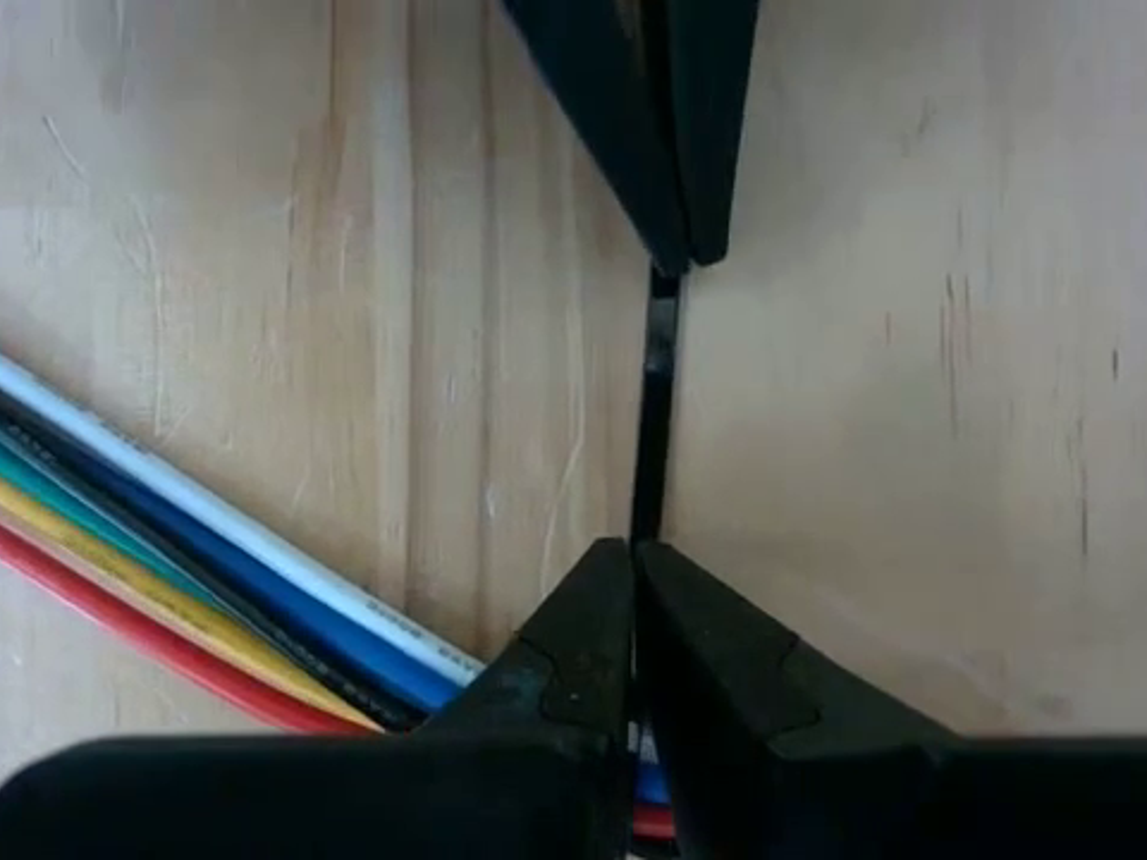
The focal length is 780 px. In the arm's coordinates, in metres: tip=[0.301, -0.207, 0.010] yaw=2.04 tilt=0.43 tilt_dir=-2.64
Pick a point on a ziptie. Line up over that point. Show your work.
Ziptie: pixel (651, 443)
Where the gripper would land: (632, 569)
Gap right in the image ≈ 0.004 m
Gap up in the image ≈ 0.018 m
Image right, in the arm's axes = (cos(yaw), sin(yaw)) = (cos(2.04), sin(2.04)) = (-0.452, 0.892)
Image up, in the arm's axes = (-sin(yaw), cos(yaw)) = (-0.892, -0.452)
Move = gap right × image right + gap up × image up = 0.004 × (-0.452, 0.892) + 0.018 × (-0.892, -0.452) = (-0.018, -0.005) m
Goal = tip + move = (0.301, -0.207) + (-0.018, -0.005) = (0.283, -0.212) m
Distance to move = √((-0.018)² + (-0.005)²) = 0.019 m
Lined up already (within 0.02 m)? 0.019 < 0.02, so yes
